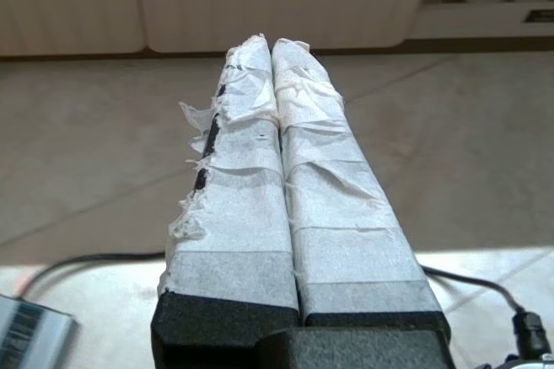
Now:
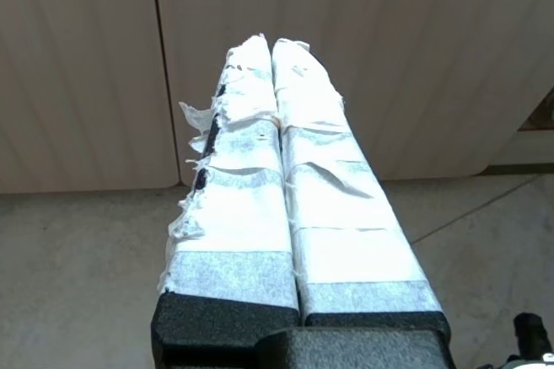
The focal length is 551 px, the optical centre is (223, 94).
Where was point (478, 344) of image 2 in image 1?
[391, 173]
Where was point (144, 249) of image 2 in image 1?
[115, 104]
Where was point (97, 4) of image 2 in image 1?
out of view
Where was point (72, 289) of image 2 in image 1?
[54, 132]
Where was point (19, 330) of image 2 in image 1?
[10, 161]
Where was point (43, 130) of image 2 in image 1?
out of view
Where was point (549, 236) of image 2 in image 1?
[460, 98]
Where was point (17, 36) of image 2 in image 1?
out of view
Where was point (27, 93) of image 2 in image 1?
out of view
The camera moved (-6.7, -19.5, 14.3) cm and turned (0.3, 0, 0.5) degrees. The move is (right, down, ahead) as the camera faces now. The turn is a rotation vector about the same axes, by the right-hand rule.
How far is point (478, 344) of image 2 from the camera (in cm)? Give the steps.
Match in image 1: (391, 173)
Lens distortion: small
Without the rotation = (391, 173) rotated by (-0.3, 0, -0.5) degrees = (392, 174)
Parallax in y = 174 − 344 = -170 px
Pixels from centre = 174 − 94 = 80 px
Depth = (focal length × move down − pixels from centre × move ahead) ÷ parallax = (551 × (-19.5) − 80 × 14.3) ÷ (-170) = (-10744.5 − 1144) ÷ (-170) = -11888.5 ÷ (-170) = 69.9 cm
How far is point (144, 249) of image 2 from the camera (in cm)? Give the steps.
Match in image 1: (115, 104)
Lens distortion: small
Without the rotation = (115, 104) rotated by (-0.3, 0, -0.5) degrees = (115, 108)
Parallax in y = 108 − 249 = -141 px
Pixels from centre = 108 − 94 = 14 px
Depth = (focal length × move down − pixels from centre × move ahead) ÷ parallax = (551 × (-19.5) − 14 × 14.3) ÷ (-141) = (-10744.5 − 200.2) ÷ (-141) = -10944.7 ÷ (-141) = 77.6 cm
